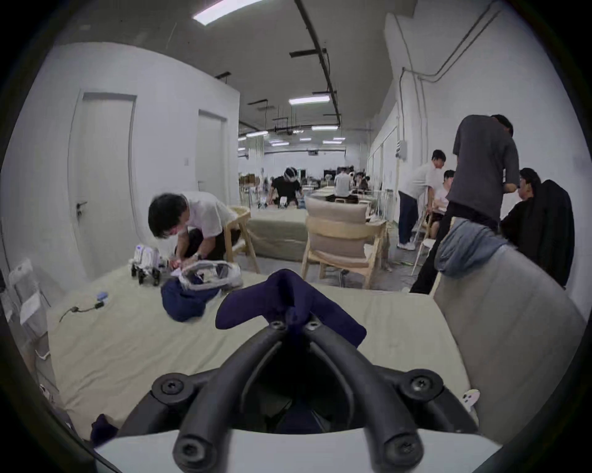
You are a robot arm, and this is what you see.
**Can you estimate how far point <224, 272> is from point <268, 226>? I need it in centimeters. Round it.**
Straight line: 123cm.

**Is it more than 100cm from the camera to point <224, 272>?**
no

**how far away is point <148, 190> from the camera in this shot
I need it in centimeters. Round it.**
Depth: 170cm.

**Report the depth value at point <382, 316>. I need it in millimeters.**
It's roughly 585mm from the lens.

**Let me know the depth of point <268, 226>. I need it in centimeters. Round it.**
Roughly 196cm.

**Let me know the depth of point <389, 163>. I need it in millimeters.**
Looks like 4124mm.

